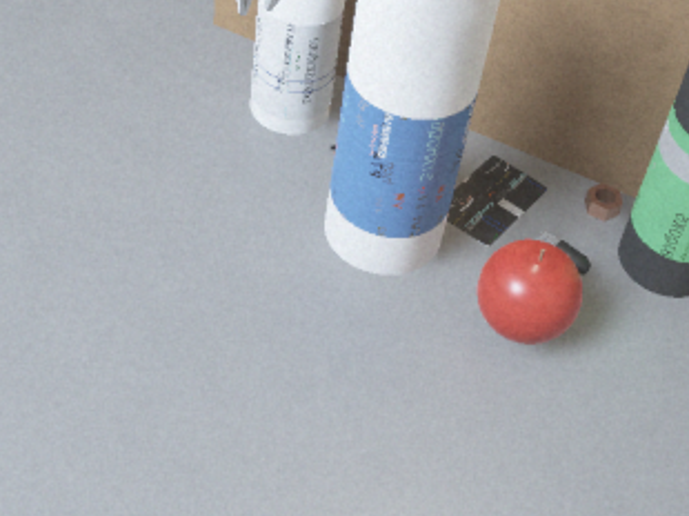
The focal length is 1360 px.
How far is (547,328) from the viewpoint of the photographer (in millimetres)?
918

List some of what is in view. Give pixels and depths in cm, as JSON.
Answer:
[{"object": "card", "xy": [492, 201], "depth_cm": 104.6}]

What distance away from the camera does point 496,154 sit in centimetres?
108.3

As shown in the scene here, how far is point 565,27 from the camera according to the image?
989mm

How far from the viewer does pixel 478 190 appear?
1053 mm

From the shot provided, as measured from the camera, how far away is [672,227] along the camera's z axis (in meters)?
0.953

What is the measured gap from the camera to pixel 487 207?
104.1 cm

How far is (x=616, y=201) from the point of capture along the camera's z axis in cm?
104.4

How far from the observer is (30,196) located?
0.998 metres
